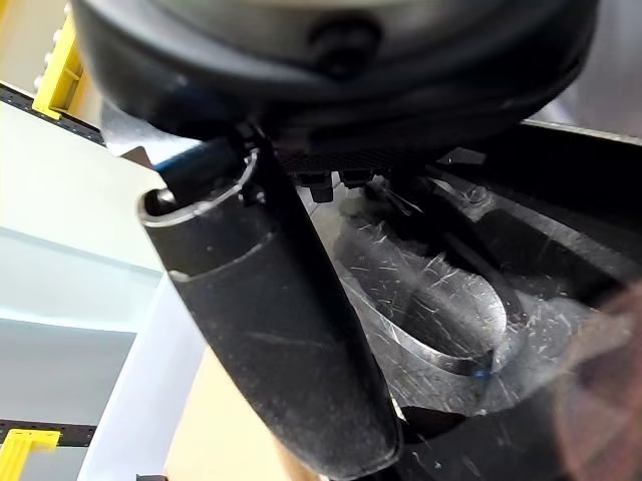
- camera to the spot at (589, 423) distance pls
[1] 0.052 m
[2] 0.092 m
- 2
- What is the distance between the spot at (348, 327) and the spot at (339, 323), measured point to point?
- 0.003 m.
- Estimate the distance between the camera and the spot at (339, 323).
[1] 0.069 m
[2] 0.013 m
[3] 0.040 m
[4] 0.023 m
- 1
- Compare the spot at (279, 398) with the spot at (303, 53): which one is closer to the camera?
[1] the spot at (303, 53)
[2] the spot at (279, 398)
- 1
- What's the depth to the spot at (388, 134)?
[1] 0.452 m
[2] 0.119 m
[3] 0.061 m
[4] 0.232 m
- 3
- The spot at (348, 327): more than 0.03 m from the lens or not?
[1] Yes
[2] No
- 1
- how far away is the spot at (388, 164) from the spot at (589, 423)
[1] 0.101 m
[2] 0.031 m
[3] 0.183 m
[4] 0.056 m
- 1
